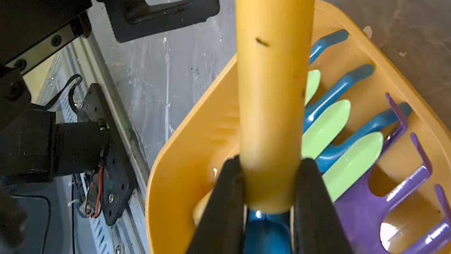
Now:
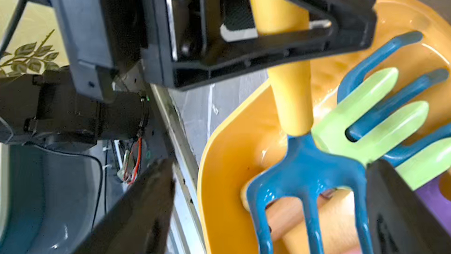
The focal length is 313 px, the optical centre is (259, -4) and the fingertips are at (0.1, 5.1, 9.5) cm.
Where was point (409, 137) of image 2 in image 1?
[338, 136]
